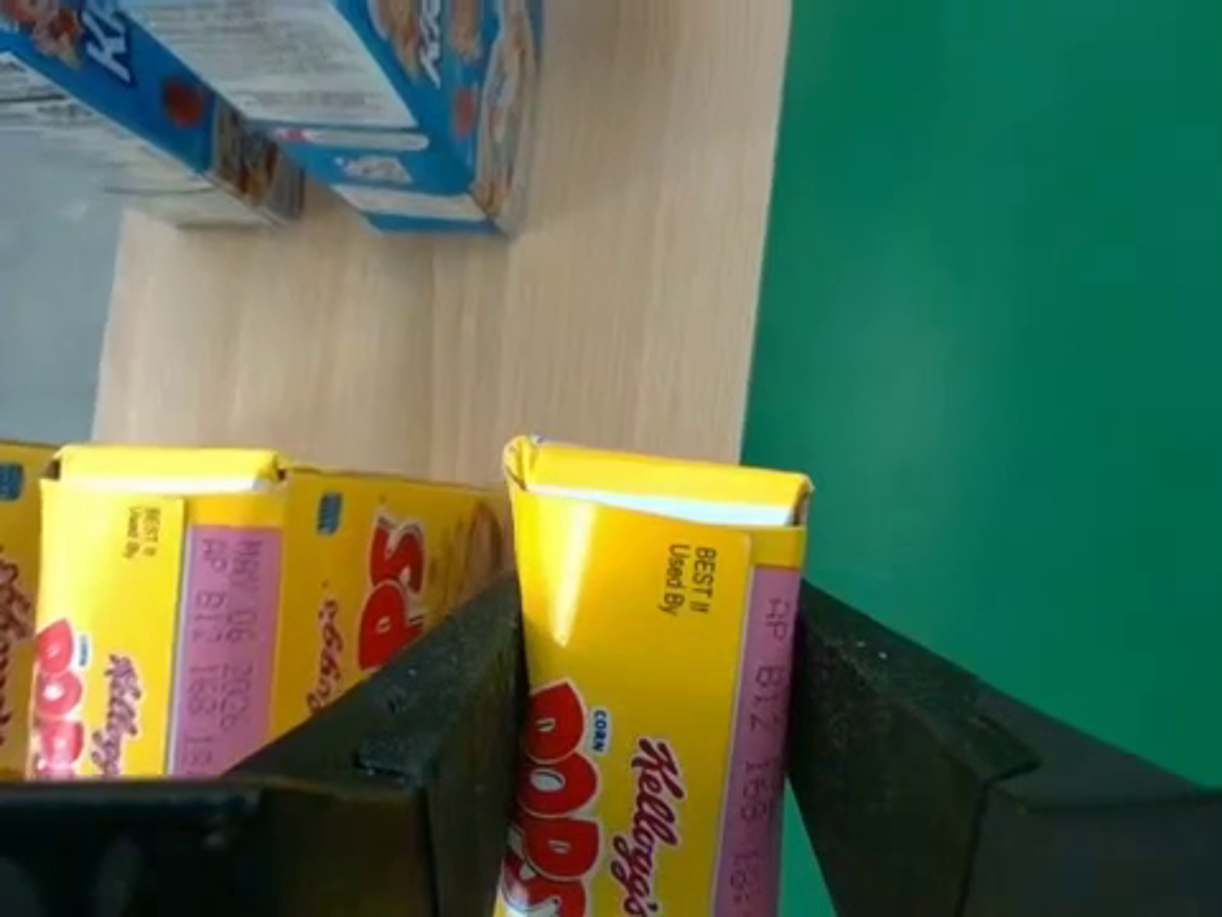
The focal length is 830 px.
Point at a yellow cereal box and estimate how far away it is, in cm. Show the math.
Pixel: (658, 538)
Edge pixels: (530, 677), (787, 683)
Size in pixels = √((787 − 530)² + (683 − 677)²) = 257 px
True size ≈ 2.7 cm
Depth = focal length × true size / size in pixels = 830 × 2.7 / 257 = 8.7 cm
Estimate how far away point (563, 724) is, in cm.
8.6
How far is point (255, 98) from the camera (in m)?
0.158
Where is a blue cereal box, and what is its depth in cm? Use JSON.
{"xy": [42, 67], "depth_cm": 15.3}
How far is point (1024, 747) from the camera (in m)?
0.062
